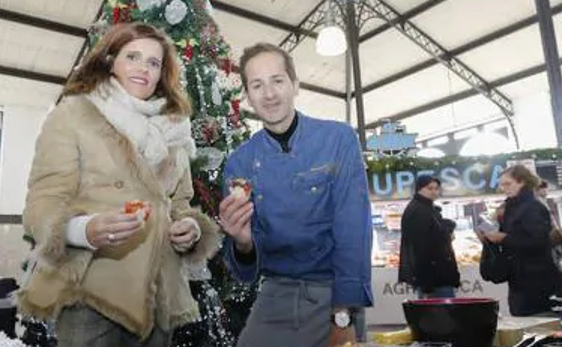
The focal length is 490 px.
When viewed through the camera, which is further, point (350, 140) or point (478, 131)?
point (478, 131)

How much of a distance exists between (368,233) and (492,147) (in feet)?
54.7

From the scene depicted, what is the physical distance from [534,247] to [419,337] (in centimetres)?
253

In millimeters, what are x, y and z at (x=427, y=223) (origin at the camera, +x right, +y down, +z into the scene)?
(1361, 462, 4584)

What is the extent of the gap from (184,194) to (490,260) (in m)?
2.64

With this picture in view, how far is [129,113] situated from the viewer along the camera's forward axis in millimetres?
1486

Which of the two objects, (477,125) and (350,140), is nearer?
(350,140)

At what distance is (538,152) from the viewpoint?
7.45 metres

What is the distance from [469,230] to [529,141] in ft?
31.2

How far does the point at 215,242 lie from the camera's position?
5.22 ft

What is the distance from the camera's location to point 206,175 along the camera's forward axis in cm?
360

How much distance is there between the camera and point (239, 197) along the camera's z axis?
1.31 metres

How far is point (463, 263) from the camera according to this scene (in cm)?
730

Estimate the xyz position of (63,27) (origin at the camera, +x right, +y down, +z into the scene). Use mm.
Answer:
(-4946, -3315, 11158)

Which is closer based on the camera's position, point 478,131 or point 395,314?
point 395,314

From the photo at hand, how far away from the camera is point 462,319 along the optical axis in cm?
112

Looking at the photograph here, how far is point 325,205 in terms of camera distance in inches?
62.6

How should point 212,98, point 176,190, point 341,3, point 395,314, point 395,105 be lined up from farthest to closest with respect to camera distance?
1. point 395,105
2. point 341,3
3. point 395,314
4. point 212,98
5. point 176,190

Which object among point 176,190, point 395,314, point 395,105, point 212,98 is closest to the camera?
point 176,190

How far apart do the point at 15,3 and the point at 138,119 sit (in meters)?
10.9

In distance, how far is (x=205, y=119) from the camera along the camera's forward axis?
364 centimetres

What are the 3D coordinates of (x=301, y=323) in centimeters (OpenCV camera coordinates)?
(6, 43, 141)

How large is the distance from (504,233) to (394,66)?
12.1 meters
